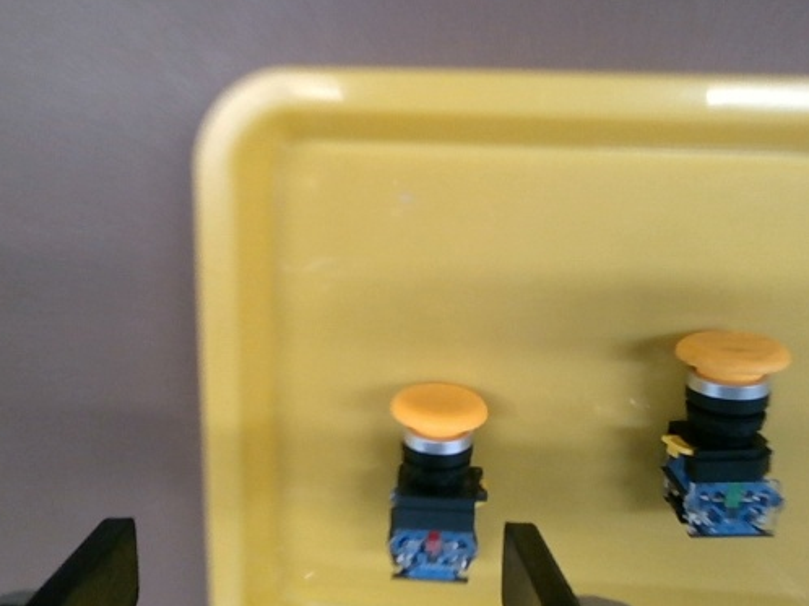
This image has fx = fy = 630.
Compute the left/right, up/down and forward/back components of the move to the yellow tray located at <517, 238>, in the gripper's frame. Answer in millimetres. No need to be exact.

73 to the right, 78 up and 105 forward

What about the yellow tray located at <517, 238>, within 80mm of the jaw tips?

No

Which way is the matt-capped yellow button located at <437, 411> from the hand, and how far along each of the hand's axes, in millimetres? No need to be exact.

39 to the right, 9 up and 87 forward

